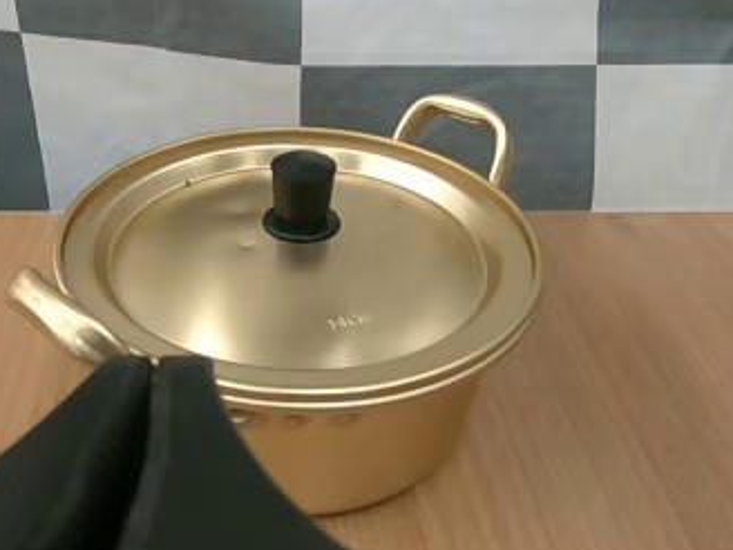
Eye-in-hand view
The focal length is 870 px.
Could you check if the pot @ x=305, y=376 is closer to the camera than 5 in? Nope.
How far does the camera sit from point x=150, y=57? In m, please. Roughly 0.445 m from the viewpoint.
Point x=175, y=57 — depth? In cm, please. The depth is 44.2 cm.
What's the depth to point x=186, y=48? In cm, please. Close to 43.8 cm.
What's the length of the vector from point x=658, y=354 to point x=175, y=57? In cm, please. They're about 27.0 cm apart.
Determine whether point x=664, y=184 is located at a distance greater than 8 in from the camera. Yep.
